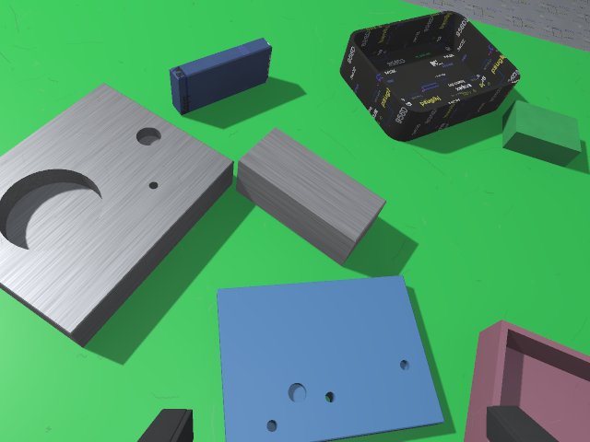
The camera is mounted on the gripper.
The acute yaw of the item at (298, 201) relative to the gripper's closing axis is 36 degrees.
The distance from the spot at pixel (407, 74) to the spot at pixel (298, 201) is 18 centimetres.
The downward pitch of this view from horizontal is 58 degrees.
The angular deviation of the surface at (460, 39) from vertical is 0 degrees.
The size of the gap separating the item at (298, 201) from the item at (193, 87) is 6 centimetres.
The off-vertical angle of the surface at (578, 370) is 1 degree.
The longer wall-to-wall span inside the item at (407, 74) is 11 centimetres.
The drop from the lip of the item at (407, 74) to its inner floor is 3 centimetres.
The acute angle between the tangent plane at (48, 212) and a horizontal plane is 0 degrees.
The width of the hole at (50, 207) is 5 centimetres.
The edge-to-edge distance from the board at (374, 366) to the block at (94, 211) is 4 centimetres.
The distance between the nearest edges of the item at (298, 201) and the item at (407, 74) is 8 centimetres.
